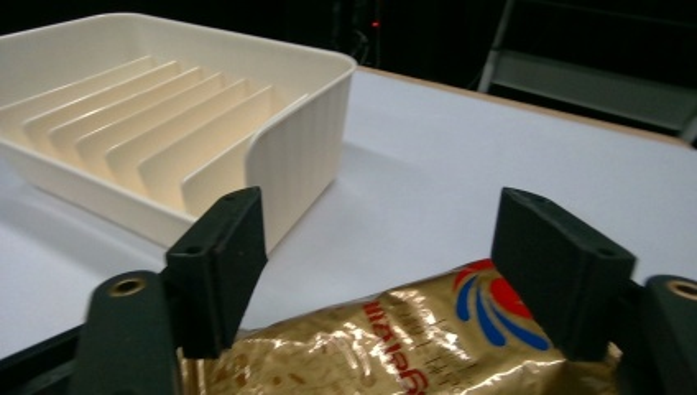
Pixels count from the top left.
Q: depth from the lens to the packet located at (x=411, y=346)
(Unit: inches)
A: 6.1in.
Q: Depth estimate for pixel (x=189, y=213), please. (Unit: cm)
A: 18.1cm.
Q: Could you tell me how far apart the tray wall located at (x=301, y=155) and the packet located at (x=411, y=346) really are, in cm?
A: 11.6cm.
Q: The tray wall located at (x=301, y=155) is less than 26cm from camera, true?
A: Yep.
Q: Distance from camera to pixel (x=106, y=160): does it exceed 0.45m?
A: Nope.
